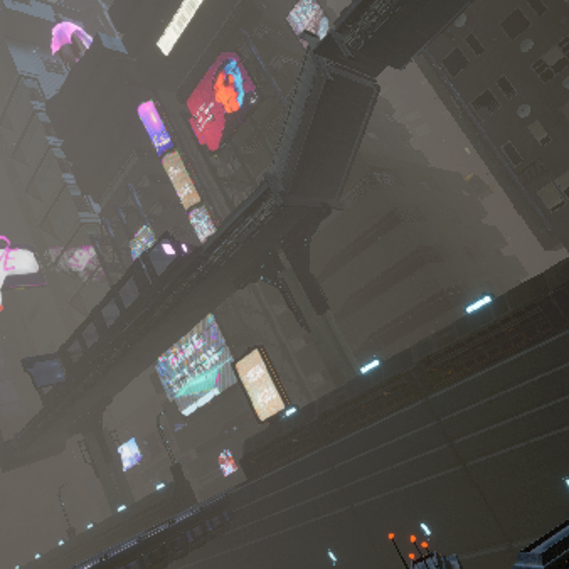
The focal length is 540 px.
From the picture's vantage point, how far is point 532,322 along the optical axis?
64.5 feet

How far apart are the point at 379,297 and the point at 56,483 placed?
199ft

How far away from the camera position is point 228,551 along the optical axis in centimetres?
2975

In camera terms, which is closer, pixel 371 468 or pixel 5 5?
pixel 371 468

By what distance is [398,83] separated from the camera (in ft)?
267

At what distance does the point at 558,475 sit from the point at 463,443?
3.22 metres

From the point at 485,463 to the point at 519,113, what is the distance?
58.0ft

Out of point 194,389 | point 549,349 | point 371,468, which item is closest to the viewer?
point 549,349

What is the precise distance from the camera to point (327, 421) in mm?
25400

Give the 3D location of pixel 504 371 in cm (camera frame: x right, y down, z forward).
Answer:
(781, 317, 1991)

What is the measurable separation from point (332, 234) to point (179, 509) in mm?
20638

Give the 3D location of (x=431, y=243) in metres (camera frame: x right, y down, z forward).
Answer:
(9.27, -2.55, 35.54)

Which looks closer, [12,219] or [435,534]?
[435,534]

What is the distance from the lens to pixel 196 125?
4186 cm

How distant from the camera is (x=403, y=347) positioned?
34056mm

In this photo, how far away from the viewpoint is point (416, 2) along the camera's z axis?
2328 centimetres

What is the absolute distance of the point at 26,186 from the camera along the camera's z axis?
71989 mm

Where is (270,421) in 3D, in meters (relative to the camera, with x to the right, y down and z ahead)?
(-0.94, 7.94, 30.62)

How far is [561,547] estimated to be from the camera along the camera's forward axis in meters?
7.61

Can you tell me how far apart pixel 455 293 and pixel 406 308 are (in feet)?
10.2

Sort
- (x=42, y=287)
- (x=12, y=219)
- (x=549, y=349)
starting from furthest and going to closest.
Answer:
(x=12, y=219) → (x=42, y=287) → (x=549, y=349)

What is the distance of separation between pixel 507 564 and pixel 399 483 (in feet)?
15.5

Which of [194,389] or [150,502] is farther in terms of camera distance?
[194,389]
